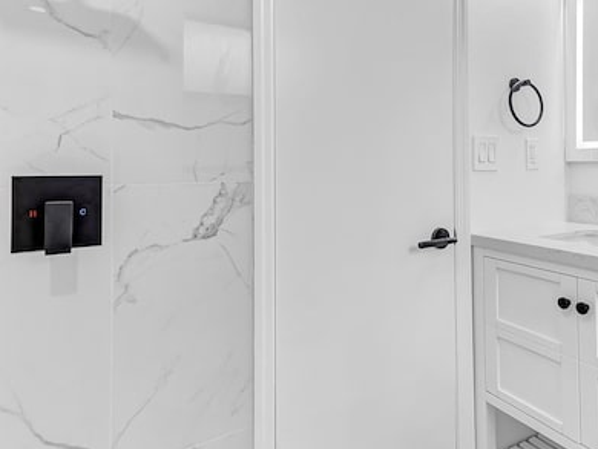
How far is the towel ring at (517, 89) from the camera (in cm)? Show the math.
Edge pixels: (525, 78), (525, 128)
Actual size: about 17.9 cm
Size in the image = 128 - 78 = 50 px
Focal length: about 480 px
Distance from the camera = focal length * actual size / size in the image = 480 * 17.9 / 50 = 171.8 cm
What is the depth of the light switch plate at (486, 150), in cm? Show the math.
Edge pixels: (484, 135), (484, 171)
Actual size: about 12.5 cm
Size in the image = 171 - 135 = 36 px
Distance from the camera = focal length * actual size / size in the image = 480 * 12.5 / 36 = 166.7 cm
